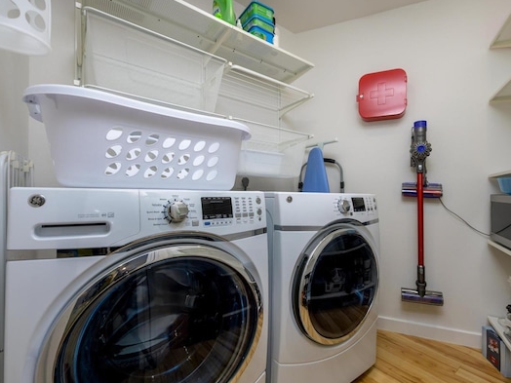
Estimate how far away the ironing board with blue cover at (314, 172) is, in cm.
154.4
